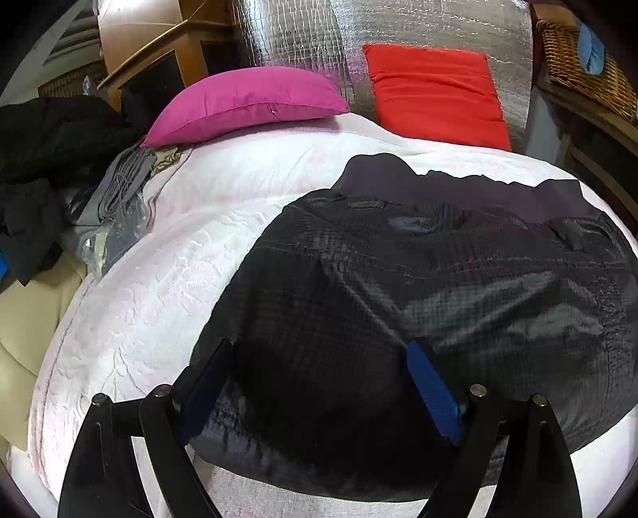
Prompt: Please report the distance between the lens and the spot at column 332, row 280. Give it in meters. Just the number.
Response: 0.149

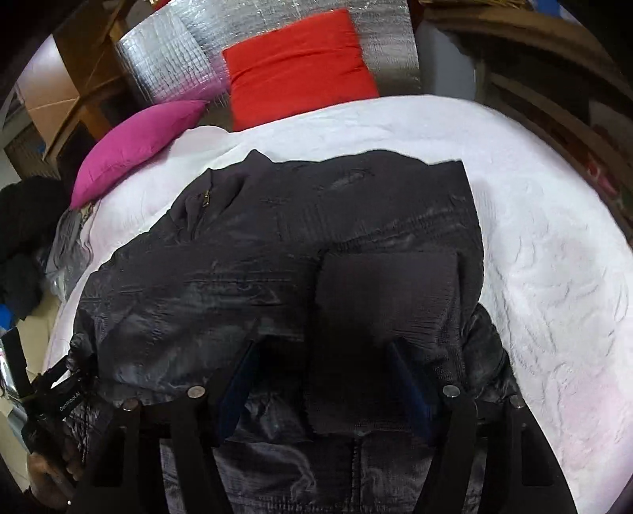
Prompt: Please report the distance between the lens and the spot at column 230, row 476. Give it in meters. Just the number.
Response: 0.105

